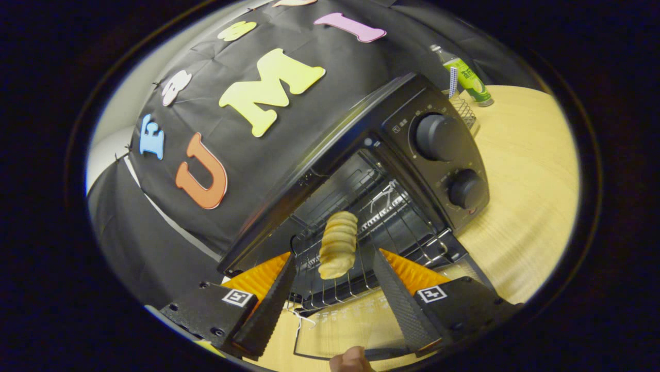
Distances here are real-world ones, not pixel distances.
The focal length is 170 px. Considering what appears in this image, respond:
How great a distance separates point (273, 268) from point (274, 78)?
625 mm

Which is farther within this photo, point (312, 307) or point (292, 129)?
point (292, 129)

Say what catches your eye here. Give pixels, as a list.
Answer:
- small wire basket [463, 110]
- green-labelled bottle [467, 77]
- wire rack [356, 232]
- wooden table [521, 186]
- lowered glass door [335, 325]

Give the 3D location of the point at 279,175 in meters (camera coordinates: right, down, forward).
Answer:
(-0.174, -0.062, 0.522)

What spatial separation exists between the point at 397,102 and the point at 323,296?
283 mm

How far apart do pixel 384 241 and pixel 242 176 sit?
518mm

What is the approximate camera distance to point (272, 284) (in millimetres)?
89

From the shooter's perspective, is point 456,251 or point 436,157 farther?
point 456,251

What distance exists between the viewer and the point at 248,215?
0.573 metres

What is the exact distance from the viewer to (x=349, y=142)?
97 millimetres

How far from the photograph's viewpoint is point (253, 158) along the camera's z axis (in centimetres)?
51.0

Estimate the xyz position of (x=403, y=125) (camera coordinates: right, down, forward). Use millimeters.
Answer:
(44, -49, 92)

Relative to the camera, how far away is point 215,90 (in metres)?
0.437

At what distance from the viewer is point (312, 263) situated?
11.16 inches

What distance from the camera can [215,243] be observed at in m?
0.639

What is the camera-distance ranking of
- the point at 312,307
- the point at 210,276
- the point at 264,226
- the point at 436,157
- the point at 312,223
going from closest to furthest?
the point at 436,157
the point at 264,226
the point at 312,307
the point at 312,223
the point at 210,276

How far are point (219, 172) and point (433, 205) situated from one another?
0.658m

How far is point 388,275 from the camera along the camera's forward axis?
0.100 metres
